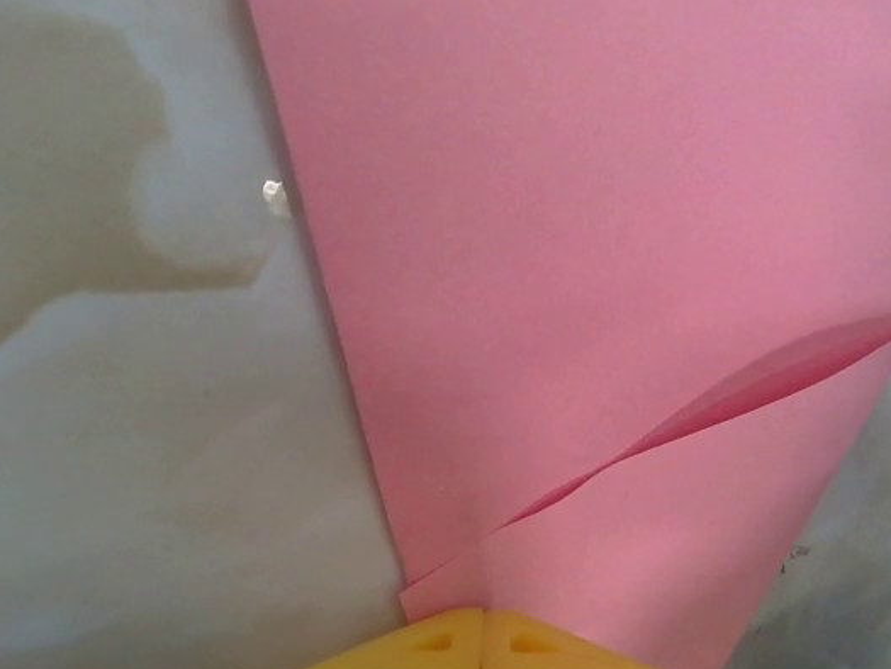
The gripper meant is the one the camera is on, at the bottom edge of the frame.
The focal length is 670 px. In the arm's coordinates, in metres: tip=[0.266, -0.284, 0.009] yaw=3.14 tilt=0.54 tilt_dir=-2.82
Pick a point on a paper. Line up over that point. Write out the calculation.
Paper: pixel (589, 240)
Where the gripper would land: (481, 640)
Offset right in the image ≈ 0.015 m
Offset up in the image ≈ 0.054 m
Image right, in the arm's axes = (cos(yaw), sin(yaw)) = (cos(3.14), sin(3.14)) = (-1.000, 0.002)
Image up, in the arm's axes = (-sin(yaw), cos(yaw)) = (-0.002, -1.000)
Move = offset right · image right + offset up · image up = 0.015 · (-1.000, 0.002) + 0.054 · (-0.002, -1.000) = (-0.015, -0.054) m
New position = tip + move = (0.266, -0.284) + (-0.015, -0.054) = (0.251, -0.338) m
Distance to move = √((-0.015)² + (-0.054)²) = 0.056 m
Lined up to begin with (within 0.02 m)? 0.056 ≥ 0.02, so no
